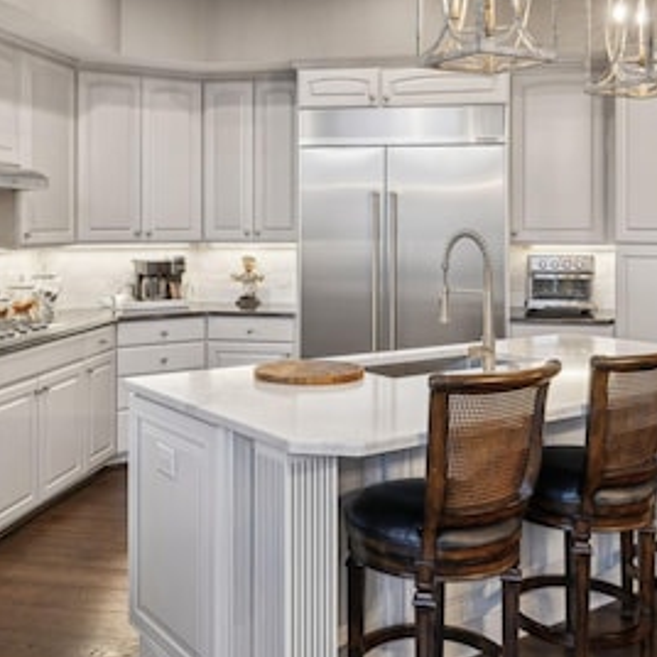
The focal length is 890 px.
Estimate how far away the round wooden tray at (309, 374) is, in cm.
284.8
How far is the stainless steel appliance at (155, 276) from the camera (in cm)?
587.1
